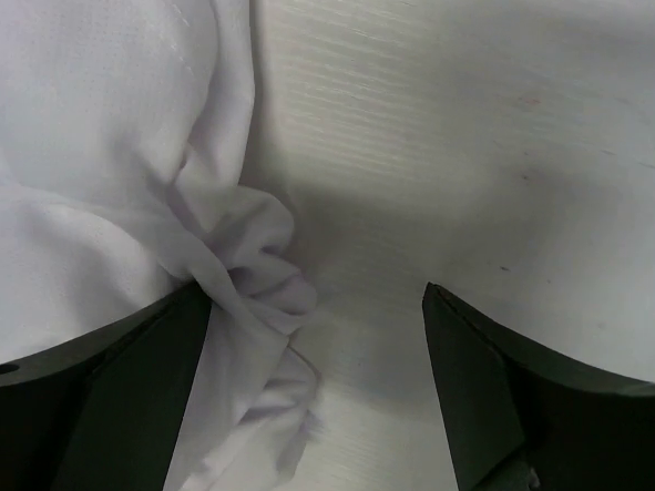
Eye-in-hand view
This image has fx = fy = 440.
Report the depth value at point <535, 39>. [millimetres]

I'd estimate 105 mm.

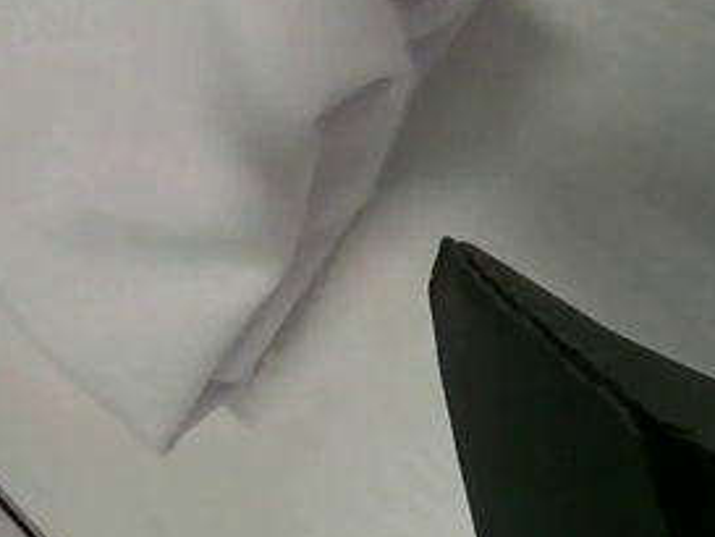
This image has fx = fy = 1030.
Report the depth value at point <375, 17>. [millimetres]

I'd estimate 215 mm.

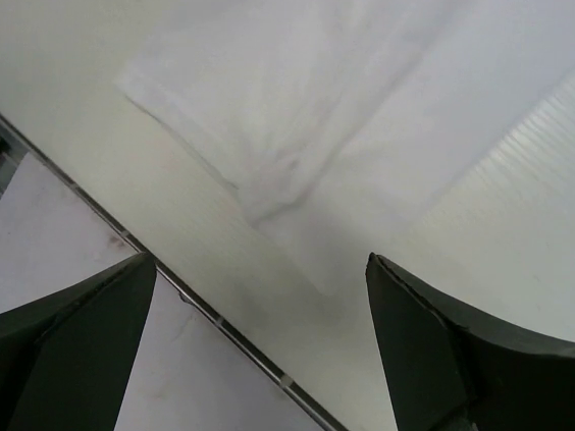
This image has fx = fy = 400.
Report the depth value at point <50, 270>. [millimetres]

I'd estimate 308 mm.

